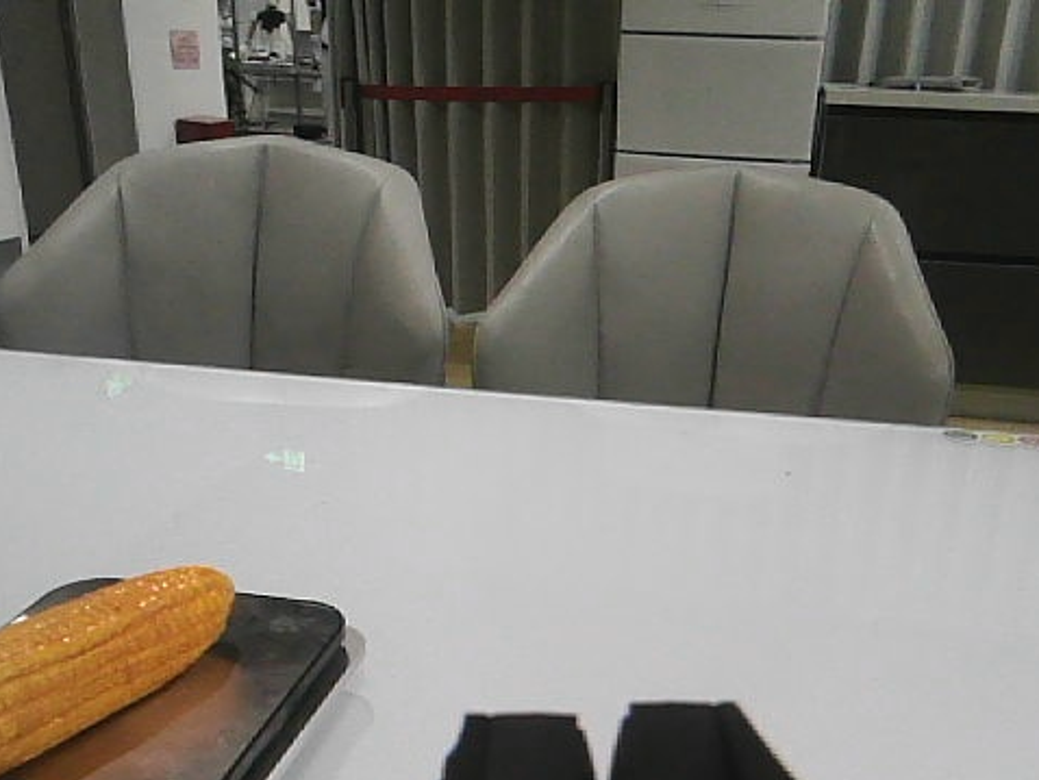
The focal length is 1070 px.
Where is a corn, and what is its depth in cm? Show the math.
Position in the image: (9, 694)
Opposite edges: (34, 616), (78, 730)
Size in the image = √((78 − 34)² + (730 − 616)²) = 122 px
True size ≈ 4.3 cm
Depth = focal length × true size ÷ size in the image = 1070 × 4.3 ÷ 122 = 37.7 cm
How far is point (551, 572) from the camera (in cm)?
59.8
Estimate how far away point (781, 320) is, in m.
1.12
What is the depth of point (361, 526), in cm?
64.5
